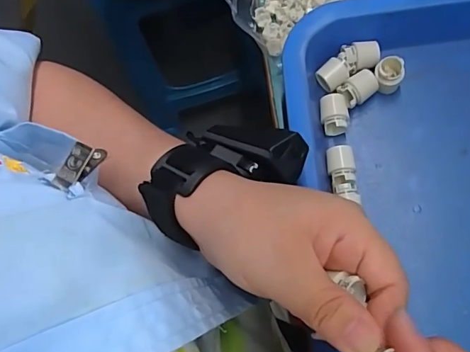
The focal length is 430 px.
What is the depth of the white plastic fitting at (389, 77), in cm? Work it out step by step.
Endpoints: (389, 55), (389, 94)
True span ≈ 3.0 cm
Span in pixels = 94 - 55 = 39 px
Distance from the camera = focal length × true span / span in pixels = 430 × 3.0 / 39 = 33.1 cm
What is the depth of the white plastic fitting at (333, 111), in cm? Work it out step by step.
Endpoints: (334, 92), (334, 136)
True span ≈ 3.4 cm
Span in pixels = 136 - 92 = 44 px
Distance from the camera = focal length × true span / span in pixels = 430 × 3.4 / 44 = 33.2 cm
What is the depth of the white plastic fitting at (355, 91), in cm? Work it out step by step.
Endpoints: (345, 99), (375, 76)
True span ≈ 3.0 cm
Span in pixels = √((375 - 345)² + (99 - 76)²) = 38 px
Distance from the camera = focal length × true span / span in pixels = 430 × 3.0 / 38 = 33.9 cm
